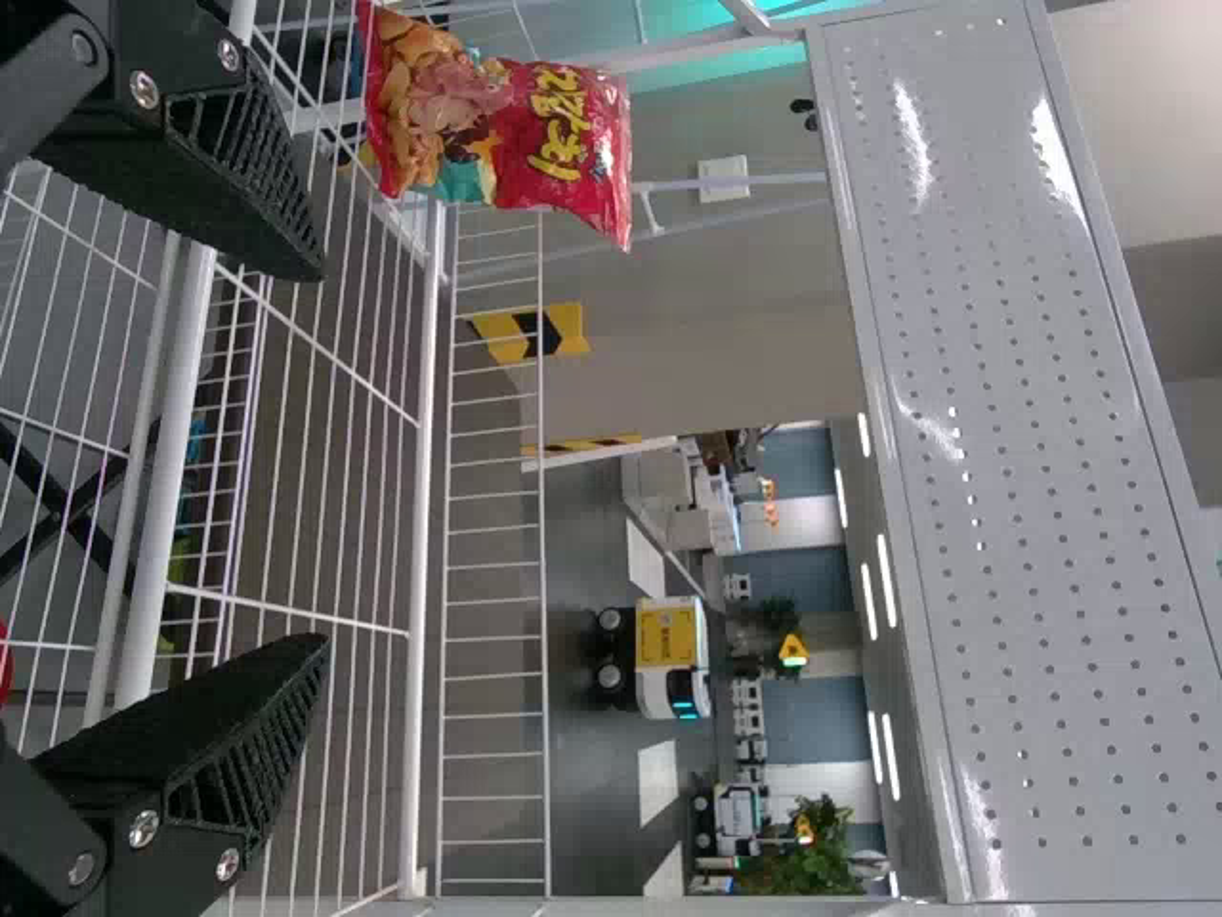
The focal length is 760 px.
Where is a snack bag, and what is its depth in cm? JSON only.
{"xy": [510, 134], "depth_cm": 58.2}
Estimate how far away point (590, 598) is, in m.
5.13
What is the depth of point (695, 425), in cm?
239.8
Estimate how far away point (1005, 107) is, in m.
0.59
